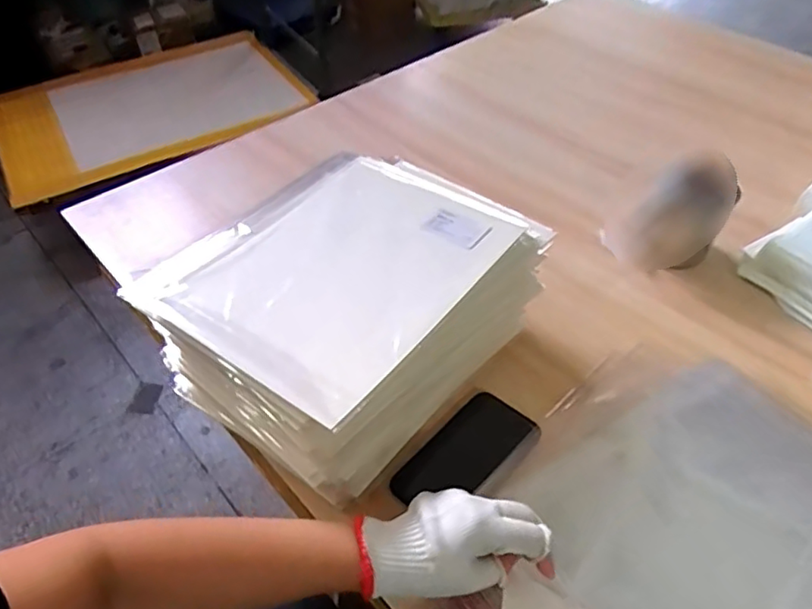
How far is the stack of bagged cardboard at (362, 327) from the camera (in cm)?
60.0
